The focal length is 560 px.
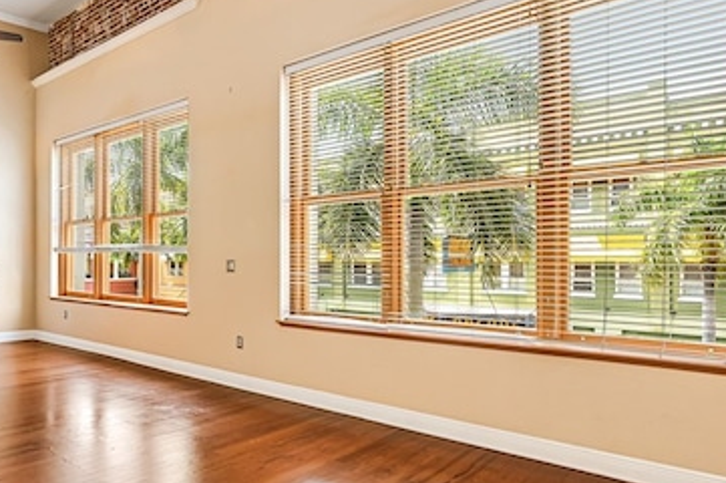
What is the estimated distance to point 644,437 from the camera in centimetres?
297

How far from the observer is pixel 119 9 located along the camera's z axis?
6253 mm

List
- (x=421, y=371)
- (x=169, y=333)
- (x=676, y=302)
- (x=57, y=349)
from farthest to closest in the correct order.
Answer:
(x=57, y=349) > (x=169, y=333) > (x=421, y=371) > (x=676, y=302)

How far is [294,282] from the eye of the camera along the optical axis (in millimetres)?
4510

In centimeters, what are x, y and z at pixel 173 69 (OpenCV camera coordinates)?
(-190, -170, 541)

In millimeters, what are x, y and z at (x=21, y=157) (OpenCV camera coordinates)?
(-4688, -1141, 7127)

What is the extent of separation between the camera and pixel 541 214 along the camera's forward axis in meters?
3.37

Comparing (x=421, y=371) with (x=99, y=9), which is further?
(x=99, y=9)

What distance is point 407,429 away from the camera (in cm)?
372

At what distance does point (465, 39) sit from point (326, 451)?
269cm

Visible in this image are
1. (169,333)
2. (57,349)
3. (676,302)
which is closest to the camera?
(676,302)

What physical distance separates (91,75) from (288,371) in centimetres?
453

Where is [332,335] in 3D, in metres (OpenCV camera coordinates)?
(-0.25, 0.71, 4.16)

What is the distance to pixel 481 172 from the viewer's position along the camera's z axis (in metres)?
3.61

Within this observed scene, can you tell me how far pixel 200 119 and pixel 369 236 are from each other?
7.08 feet

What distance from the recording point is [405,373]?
3775 millimetres

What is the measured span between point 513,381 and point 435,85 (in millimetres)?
1947

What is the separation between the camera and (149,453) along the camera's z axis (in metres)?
3.03

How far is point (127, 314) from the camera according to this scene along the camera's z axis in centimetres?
583

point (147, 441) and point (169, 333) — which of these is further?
point (169, 333)

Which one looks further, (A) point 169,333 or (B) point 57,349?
(B) point 57,349

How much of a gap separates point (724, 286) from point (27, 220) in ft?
25.1

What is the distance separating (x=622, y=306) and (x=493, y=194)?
952mm
